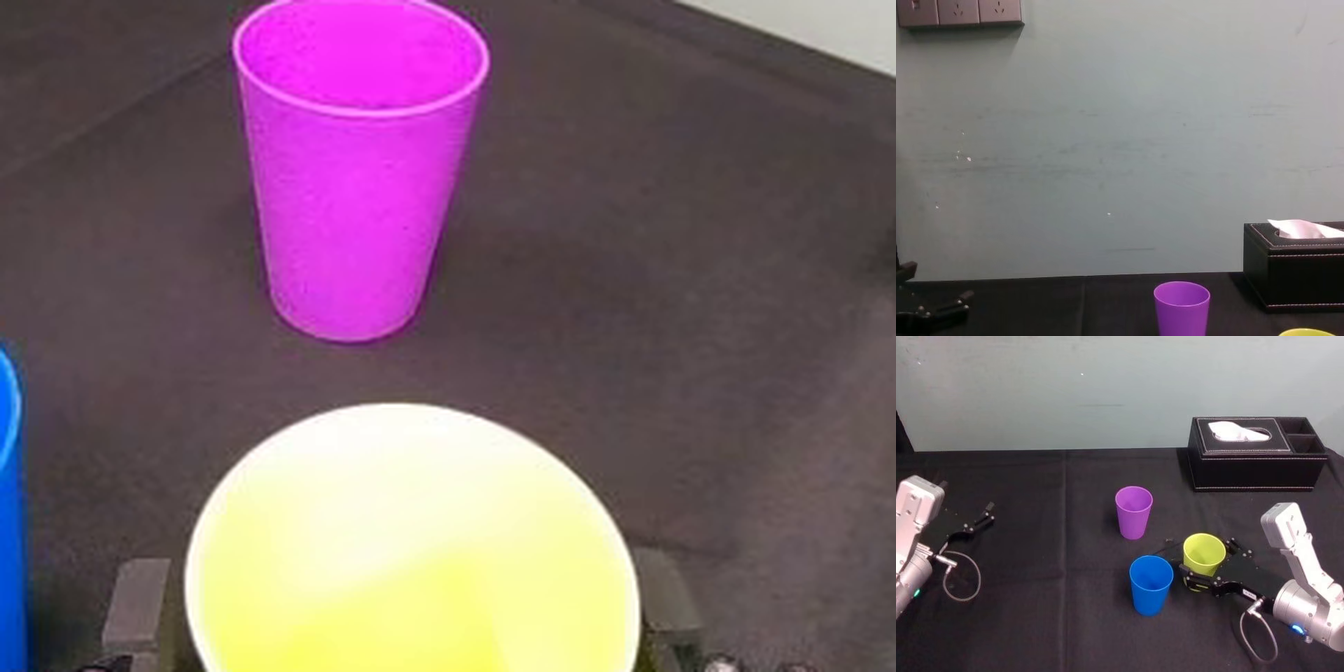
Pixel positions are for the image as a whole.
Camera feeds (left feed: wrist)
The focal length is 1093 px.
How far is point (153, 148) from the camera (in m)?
0.377
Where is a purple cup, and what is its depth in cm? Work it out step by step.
Pixel: (358, 156)
Endpoints: (250, 165), (460, 165)
Size in pixels = 460 - 250 = 210 px
True size ≈ 5.4 cm
Depth = focal length · true size / size in pixels = 1093 · 5.4 / 210 = 28.1 cm
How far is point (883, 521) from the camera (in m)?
0.266
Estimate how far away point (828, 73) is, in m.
0.435
